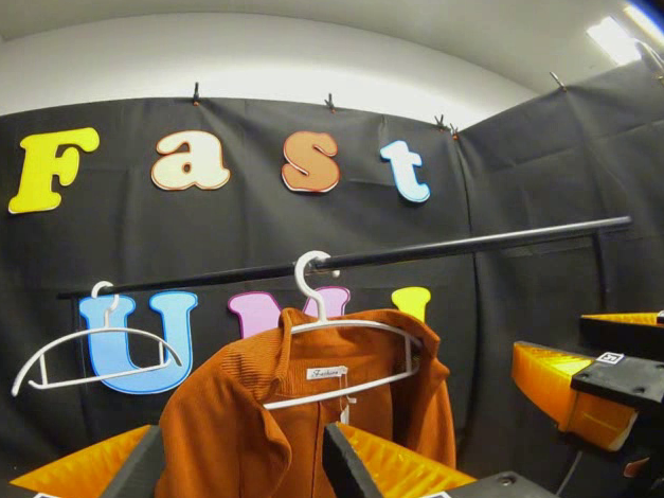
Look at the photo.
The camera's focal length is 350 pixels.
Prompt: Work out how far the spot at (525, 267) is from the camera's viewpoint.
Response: The depth is 112.2 cm.

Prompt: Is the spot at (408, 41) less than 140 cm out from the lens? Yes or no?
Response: no

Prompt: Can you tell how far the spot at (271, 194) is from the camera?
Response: 105.2 cm from the camera.

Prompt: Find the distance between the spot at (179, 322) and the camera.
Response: Maybe 80.9 cm.

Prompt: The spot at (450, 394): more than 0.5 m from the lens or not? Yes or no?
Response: yes

